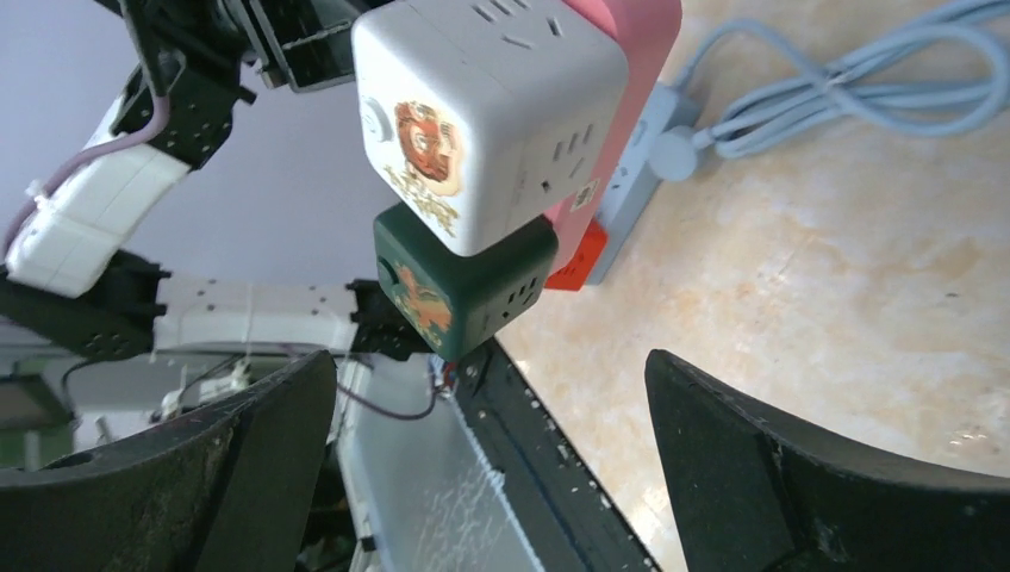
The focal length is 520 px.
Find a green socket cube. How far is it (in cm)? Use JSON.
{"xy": [457, 294], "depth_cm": 18.2}
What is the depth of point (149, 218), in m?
0.743
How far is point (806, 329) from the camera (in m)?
0.304
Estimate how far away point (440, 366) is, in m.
0.727
